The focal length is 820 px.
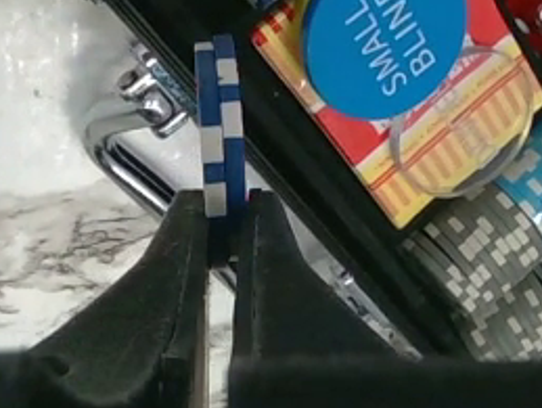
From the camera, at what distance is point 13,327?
0.268 m

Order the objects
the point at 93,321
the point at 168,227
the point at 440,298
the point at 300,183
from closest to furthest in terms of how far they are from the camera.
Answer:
the point at 93,321 < the point at 168,227 < the point at 300,183 < the point at 440,298

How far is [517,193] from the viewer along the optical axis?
271 millimetres

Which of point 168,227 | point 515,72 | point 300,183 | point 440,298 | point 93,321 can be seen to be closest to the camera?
point 93,321

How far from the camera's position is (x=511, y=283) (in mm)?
281

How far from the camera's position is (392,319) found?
0.280 metres

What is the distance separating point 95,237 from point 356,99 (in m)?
0.096

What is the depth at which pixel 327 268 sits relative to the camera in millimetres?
275

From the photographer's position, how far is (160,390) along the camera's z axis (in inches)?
2.62

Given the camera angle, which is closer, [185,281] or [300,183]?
[185,281]

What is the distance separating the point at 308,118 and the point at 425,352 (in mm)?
102

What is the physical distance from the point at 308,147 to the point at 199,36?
5.2 cm

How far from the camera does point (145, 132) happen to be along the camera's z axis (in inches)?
9.67

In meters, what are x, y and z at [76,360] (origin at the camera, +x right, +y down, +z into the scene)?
(-0.018, 0.014, 0.078)

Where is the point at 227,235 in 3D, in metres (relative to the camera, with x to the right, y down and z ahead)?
(-0.006, 0.004, 0.123)

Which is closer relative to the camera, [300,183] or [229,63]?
[229,63]

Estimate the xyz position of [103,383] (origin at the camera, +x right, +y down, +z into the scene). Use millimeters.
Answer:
(-14, 15, 70)

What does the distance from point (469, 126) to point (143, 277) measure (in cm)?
17.5

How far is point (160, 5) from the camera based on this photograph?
0.192m

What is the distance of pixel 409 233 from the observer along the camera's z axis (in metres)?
0.278

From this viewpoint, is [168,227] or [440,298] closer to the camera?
[168,227]

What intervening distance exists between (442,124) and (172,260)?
161 millimetres

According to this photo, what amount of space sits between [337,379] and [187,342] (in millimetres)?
52
